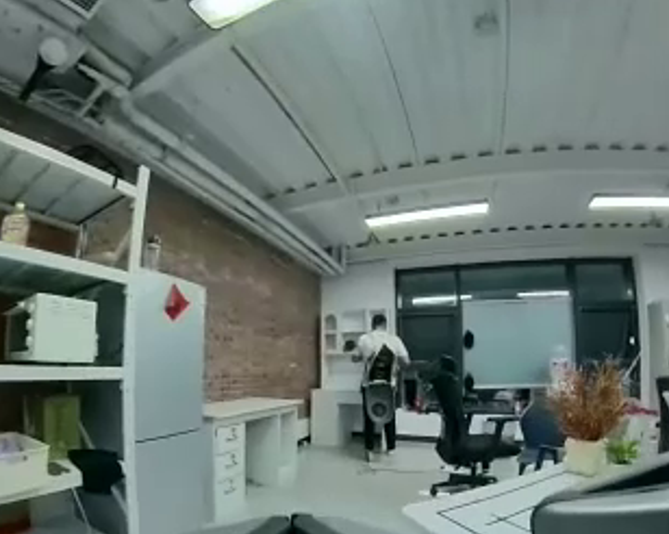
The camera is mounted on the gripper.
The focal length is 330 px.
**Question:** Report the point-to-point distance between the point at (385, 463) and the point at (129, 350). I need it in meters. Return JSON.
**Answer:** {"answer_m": 2.92}

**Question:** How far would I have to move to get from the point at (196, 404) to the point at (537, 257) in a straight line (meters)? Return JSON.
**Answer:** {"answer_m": 4.68}

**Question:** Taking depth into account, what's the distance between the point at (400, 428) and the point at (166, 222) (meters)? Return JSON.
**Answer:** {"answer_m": 3.98}

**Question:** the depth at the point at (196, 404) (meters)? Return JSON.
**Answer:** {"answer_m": 1.55}

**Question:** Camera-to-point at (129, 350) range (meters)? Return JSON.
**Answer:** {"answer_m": 1.17}

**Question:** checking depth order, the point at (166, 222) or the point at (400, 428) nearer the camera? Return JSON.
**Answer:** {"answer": "point at (166, 222)"}

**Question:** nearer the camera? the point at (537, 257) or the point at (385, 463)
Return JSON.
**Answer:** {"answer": "point at (385, 463)"}

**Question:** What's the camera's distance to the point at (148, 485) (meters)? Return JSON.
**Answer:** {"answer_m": 1.12}

